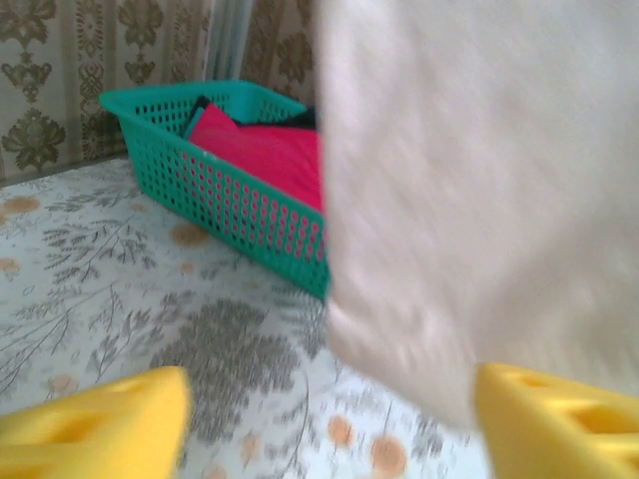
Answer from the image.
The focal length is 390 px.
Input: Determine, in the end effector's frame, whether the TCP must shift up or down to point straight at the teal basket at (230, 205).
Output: down
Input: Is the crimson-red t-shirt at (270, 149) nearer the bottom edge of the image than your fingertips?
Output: no
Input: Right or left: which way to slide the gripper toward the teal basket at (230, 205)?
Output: left
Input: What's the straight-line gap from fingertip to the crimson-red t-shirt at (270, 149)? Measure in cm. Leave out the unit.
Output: 41.5
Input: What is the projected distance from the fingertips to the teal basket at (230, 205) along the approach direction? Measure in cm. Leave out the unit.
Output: 28.6
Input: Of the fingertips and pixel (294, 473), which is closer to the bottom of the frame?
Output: pixel (294, 473)
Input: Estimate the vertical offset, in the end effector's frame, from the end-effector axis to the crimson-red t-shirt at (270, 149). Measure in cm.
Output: 3.6 down
